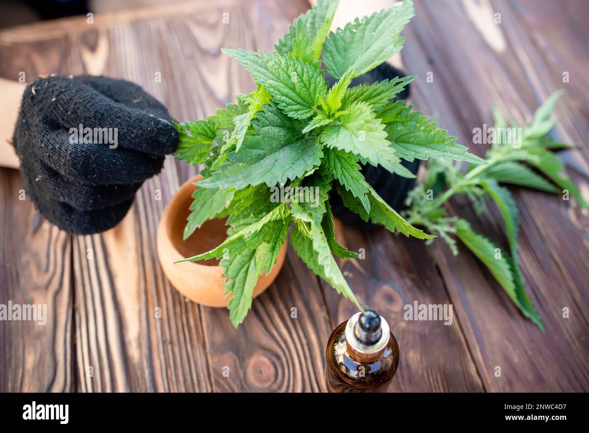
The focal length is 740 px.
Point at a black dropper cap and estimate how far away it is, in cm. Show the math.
Position in the image: (369, 327)
Opposite edges: (366, 344), (371, 309)
Size in pixels = √((371 - 366)² + (344 - 309)²) = 35 px
True size ≈ 1.9 cm
Depth = focal length · true size / size in pixels = 740 · 1.9 / 35 = 40.2 cm
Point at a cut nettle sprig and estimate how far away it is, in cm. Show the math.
Position in the image: (486, 186)
Opposite edges: (456, 254), (557, 91)
Size in pixels = √((557 - 456)² + (254 - 91)²) = 192 px
True size ≈ 14.4 cm
Depth = focal length · true size / size in pixels = 740 · 14.4 / 192 = 55.5 cm
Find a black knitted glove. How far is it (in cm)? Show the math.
Position in the image: (378, 174)
Opposite edges: (372, 225), (385, 63)
Size in pixels = √((385 - 372)² + (225 - 63)²) = 163 px
True size ≈ 11.4 cm
Depth = focal length · true size / size in pixels = 740 · 11.4 / 163 = 51.8 cm
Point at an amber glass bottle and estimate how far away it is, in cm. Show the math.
Position in the image: (361, 354)
Opposite edges: (341, 391), (380, 316)
Size in pixels = √((380 - 341)² + (391 - 316)²) = 85 px
True size ≈ 5.1 cm
Depth = focal length · true size / size in pixels = 740 · 5.1 / 85 = 44.4 cm
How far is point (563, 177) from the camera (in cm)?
57.3
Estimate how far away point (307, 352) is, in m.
0.50
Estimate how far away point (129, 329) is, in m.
0.51
